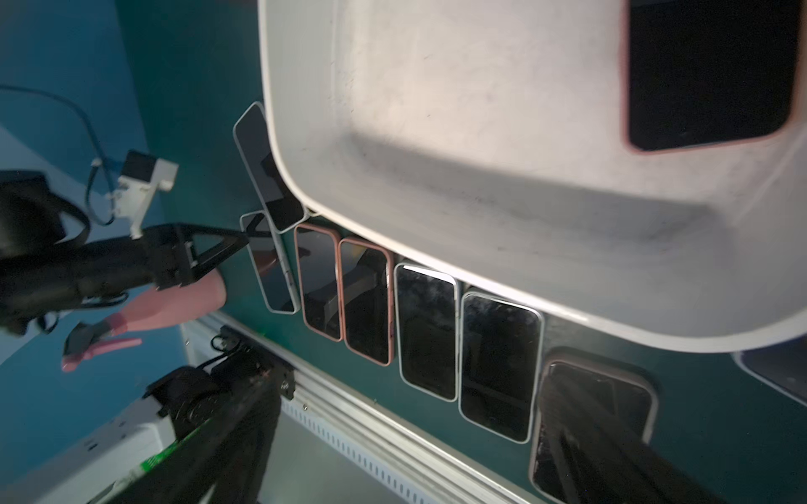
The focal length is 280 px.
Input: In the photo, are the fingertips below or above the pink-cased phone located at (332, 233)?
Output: below
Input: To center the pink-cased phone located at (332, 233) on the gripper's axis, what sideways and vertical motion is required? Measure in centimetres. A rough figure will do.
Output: 9 centimetres left; 6 centimetres down
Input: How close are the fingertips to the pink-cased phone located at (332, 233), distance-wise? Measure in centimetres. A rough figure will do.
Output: 27 centimetres
